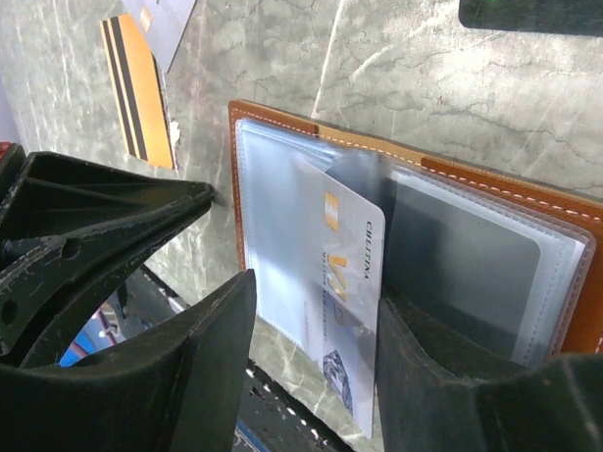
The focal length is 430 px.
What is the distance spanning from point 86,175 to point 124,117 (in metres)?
0.098

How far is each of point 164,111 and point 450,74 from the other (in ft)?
0.594

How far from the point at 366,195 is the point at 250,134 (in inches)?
2.37

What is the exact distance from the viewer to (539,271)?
0.314 ft

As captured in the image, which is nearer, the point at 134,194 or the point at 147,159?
the point at 134,194

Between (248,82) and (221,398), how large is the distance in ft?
0.416

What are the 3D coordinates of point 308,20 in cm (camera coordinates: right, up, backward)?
(0.2, 6.9, -14.2)

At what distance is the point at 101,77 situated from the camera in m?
0.309

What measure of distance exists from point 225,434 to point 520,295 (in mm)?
79

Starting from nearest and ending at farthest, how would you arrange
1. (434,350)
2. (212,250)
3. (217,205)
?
1. (434,350)
2. (217,205)
3. (212,250)

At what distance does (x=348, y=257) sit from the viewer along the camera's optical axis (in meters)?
0.130

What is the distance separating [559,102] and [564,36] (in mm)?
14

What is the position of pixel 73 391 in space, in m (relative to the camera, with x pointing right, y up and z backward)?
(-0.024, -0.017, -0.046)

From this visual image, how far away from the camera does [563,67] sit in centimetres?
8.9

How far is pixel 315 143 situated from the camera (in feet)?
0.470

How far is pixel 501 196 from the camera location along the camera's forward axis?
10.5cm

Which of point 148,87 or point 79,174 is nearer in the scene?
point 79,174

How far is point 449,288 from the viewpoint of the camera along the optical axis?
11.8cm

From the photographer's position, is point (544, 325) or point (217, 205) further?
point (217, 205)

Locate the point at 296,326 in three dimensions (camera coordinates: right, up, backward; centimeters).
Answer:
(-0.2, -4.2, -17.9)

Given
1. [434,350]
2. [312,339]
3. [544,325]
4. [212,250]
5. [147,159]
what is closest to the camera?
[434,350]

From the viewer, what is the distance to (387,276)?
5.39 inches

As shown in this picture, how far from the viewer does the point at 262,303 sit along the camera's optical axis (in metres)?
0.202
